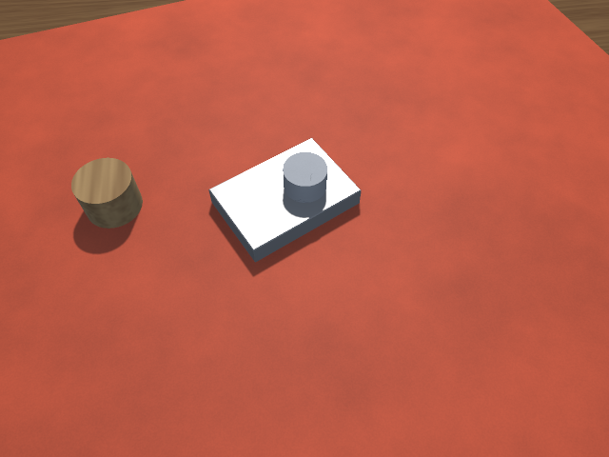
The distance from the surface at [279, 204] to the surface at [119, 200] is 83 mm.
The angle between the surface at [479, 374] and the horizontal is 0 degrees.
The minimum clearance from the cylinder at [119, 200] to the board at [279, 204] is 39 mm.
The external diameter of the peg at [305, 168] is 24 mm.
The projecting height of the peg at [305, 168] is 14 mm.
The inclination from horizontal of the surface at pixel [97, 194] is 0 degrees.
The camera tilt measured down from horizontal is 56 degrees.
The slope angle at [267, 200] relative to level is 0 degrees.
